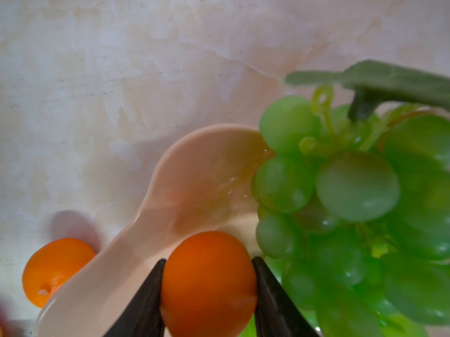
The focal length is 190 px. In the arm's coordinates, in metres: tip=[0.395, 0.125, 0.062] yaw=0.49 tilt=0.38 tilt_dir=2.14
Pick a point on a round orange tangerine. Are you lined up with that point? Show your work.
Round orange tangerine: pixel (209, 286)
Where the gripper would land: (212, 270)
Offset right in the image ≈ 0.000 m
Offset up in the image ≈ 0.010 m (as if seen from straight overhead; perspective puts the point's pixel below the landing spot)
Image right, in the arm's axes = (cos(yaw), sin(yaw)) = (cos(0.49), sin(0.49)) = (0.882, 0.471)
Image up, in the arm's axes = (-sin(yaw), cos(yaw)) = (-0.471, 0.882)
Move = offset right × image right + offset up × image up = 0.000 × (0.882, 0.471) + 0.010 × (-0.471, 0.882) = (-0.005, 0.009) m
Target = tip + move = (0.395, 0.125) + (-0.005, 0.009) = (0.390, 0.134) m
Length of the move = √((-0.005)² + 0.009²) = 0.010 m
Lined up (within 0.02 m)? 0.010 < 0.02, so yes
